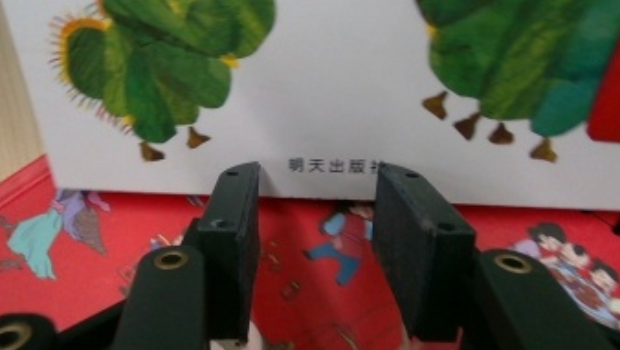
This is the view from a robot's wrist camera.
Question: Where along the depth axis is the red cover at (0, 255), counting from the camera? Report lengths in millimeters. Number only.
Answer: 110

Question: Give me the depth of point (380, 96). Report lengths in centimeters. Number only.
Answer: 9.0

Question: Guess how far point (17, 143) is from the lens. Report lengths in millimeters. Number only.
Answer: 140

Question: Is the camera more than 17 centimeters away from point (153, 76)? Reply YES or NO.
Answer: NO

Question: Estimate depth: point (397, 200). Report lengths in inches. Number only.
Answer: 3.2

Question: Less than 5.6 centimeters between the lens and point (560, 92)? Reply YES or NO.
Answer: NO

